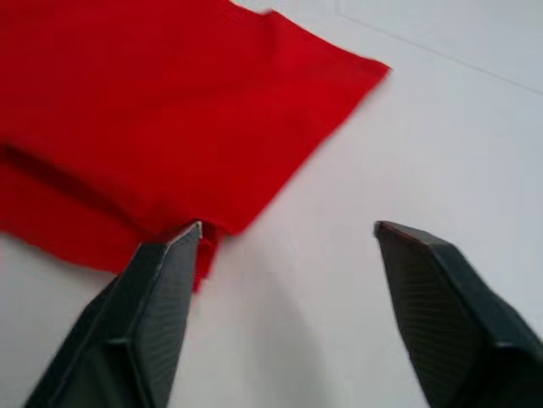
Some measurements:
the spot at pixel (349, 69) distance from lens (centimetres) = 25
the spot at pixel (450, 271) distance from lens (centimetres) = 7
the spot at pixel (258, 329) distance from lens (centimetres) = 12
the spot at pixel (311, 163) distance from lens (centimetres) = 18
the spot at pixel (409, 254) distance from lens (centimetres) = 8
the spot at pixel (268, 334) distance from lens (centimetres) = 12
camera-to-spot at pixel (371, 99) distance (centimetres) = 23
